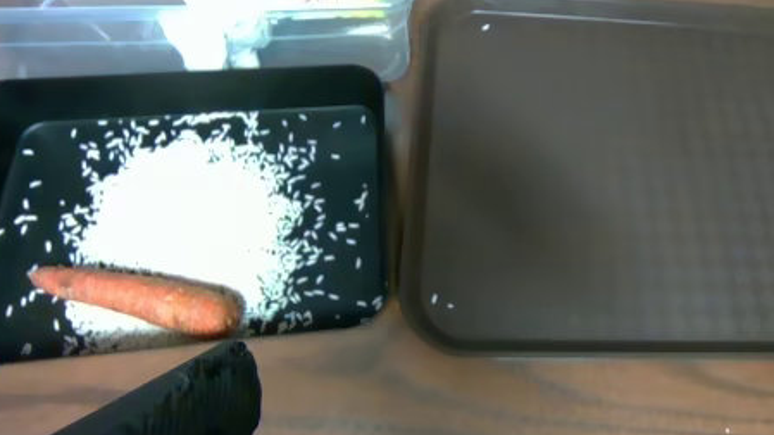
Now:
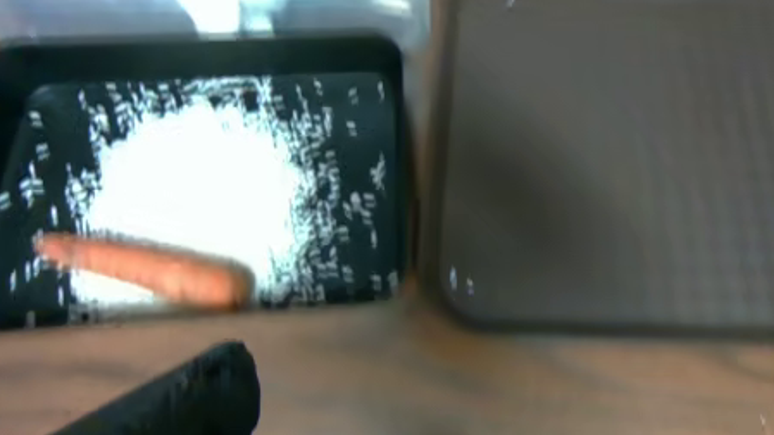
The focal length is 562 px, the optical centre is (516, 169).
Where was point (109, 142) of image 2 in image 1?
[101, 177]
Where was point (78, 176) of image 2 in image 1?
[71, 211]
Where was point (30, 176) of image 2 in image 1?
[24, 212]
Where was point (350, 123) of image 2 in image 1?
[335, 155]
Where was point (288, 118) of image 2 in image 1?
[275, 151]
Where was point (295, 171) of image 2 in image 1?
[282, 202]
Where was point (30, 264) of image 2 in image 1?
[25, 298]
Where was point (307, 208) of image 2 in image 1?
[294, 237]
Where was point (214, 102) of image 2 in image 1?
[203, 136]
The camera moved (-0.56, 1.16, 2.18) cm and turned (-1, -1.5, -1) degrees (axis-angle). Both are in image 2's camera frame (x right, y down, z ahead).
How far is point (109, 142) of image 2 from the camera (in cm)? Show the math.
Match in image 1: (101, 177)
Lens distortion: small
Corrected for the turn = (101, 177) rotated by (1, 1.5, 1) degrees = (123, 160)
Parallax in y = 160 − 142 = 18 px
Pixels from centre = 160 − 169 = -9 px
Depth = (focal length × move down − pixels from centre × move ahead) / parallax = (562 × 1.16 − (-9) × 2.18) / 18 = (651.92 − (-19.62)) / 18 = 671.54 / 18 = 37.3 cm
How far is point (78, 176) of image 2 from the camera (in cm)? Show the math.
Match in image 1: (71, 211)
Lens distortion: small
Corrected for the turn = (71, 211) rotated by (1, 1.5, 1) degrees = (94, 193)
Parallax in y = 193 − 176 = 17 px
Pixels from centre = 193 − 169 = 24 px
Depth = (focal length × move down − pixels from centre × move ahead) / parallax = (562 × 1.16 − 24 × 2.18) / 17 = (651.92 − 52.32) / 17 = 599.6 / 17 = 35.3 cm
